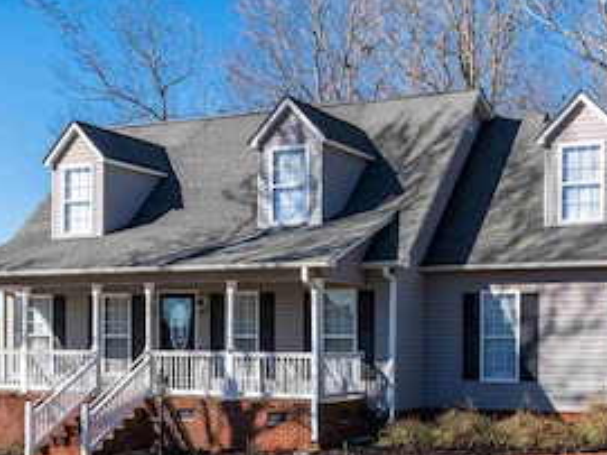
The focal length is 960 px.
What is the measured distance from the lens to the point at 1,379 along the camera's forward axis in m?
18.1

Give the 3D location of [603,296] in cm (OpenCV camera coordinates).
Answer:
(507, 116, 1577)

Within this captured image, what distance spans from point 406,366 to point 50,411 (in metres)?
6.03

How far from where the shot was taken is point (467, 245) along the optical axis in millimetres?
17198

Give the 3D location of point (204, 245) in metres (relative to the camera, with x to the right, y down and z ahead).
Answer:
(-1.81, 0.36, 17.96)

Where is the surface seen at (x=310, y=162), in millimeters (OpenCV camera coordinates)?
(144, -1183, 18080)

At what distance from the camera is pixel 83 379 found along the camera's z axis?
1704 centimetres

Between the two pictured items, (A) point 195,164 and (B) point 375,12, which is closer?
(A) point 195,164

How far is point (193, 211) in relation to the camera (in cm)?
1974

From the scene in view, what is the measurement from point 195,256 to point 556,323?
6.47m

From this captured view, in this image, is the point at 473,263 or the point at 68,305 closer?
the point at 473,263

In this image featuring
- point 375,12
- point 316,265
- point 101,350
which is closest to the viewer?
point 316,265

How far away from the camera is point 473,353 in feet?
55.1

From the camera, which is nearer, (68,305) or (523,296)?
(523,296)

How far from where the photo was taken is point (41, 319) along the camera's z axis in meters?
20.5

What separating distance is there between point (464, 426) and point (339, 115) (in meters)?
8.94

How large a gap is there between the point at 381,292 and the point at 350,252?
48.3 inches

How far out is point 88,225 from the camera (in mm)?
20237

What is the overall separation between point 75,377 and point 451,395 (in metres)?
6.53

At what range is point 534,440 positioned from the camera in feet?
43.5

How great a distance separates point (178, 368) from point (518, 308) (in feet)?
19.7

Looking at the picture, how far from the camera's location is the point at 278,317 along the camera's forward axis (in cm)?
1806

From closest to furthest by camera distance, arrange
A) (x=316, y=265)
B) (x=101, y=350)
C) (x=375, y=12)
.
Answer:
(x=316, y=265) < (x=101, y=350) < (x=375, y=12)
